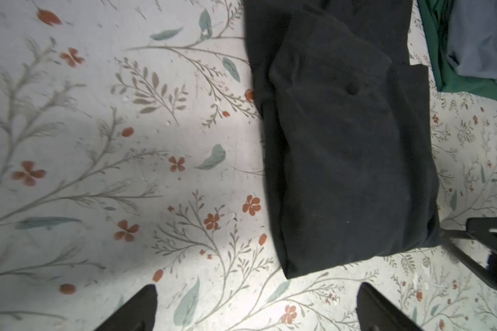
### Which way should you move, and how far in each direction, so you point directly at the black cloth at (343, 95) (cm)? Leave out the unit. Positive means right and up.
[+8.8, +6.8]

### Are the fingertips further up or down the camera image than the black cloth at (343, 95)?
down

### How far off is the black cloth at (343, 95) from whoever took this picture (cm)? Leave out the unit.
19.9

